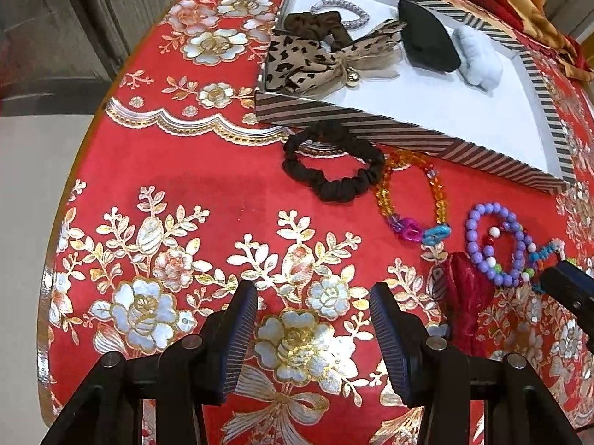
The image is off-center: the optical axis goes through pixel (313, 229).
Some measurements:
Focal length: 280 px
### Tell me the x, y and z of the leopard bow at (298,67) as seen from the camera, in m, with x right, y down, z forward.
[-0.009, -0.111, 0.183]

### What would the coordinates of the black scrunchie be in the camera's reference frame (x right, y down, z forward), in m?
[0.010, -0.062, 0.188]

